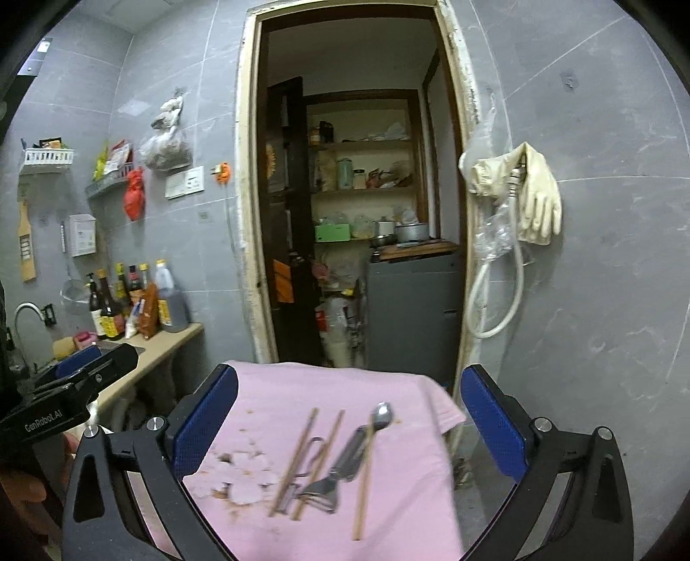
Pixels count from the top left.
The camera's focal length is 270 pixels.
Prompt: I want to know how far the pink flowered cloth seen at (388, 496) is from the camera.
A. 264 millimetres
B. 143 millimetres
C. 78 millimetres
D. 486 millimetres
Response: A

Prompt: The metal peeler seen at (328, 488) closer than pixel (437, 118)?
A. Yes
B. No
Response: A

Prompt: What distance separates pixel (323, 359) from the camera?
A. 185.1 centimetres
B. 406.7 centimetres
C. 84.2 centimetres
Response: A

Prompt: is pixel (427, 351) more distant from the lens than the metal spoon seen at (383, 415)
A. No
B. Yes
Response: B

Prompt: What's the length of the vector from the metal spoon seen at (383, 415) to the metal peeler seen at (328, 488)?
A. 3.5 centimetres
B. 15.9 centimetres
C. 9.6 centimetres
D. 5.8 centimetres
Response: B

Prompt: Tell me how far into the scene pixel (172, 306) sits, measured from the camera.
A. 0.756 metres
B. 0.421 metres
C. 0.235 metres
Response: A

